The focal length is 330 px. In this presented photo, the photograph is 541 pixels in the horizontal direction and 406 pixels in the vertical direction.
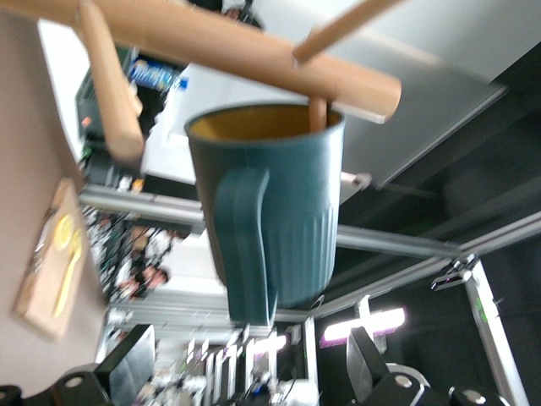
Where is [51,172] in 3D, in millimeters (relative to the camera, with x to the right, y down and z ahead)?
(-366, -55, 535)

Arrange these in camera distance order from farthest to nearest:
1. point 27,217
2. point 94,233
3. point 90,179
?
point 94,233 > point 90,179 > point 27,217

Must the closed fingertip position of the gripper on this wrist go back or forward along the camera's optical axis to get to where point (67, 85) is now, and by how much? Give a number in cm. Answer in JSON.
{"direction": "forward", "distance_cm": 38.0}

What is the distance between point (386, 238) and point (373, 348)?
96.1cm

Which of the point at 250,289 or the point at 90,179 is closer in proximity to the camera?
the point at 250,289

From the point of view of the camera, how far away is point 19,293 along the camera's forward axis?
1.578ft

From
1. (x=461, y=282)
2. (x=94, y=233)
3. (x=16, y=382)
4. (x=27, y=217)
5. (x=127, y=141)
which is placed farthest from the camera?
(x=461, y=282)

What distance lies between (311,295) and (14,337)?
0.537 metres

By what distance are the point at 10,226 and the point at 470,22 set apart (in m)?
3.099

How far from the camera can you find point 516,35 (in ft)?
8.532

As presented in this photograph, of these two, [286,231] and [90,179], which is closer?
[286,231]

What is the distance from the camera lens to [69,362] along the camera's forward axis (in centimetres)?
95.9

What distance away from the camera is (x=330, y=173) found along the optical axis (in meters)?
0.164

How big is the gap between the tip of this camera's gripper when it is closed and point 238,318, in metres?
0.009

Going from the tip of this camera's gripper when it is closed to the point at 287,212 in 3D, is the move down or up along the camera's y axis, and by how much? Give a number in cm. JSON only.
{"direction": "up", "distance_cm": 5.9}

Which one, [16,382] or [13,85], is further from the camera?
[16,382]

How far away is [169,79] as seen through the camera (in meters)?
1.057

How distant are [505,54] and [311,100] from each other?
3468 mm

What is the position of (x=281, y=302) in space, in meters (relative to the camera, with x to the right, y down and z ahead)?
(0.005, 0.053, 0.181)

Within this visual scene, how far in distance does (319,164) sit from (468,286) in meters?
1.195

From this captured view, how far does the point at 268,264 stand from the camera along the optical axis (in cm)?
16.7

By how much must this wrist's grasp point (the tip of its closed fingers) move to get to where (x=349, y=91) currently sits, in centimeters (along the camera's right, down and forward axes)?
(5.0, -12.2, 0.5)

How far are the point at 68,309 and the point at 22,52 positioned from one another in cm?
57.3

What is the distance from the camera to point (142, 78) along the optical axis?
1017 mm

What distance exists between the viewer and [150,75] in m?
1.022

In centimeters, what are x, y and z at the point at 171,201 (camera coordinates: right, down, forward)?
(-24.0, -1.1, 77.1)

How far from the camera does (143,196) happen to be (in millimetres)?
748
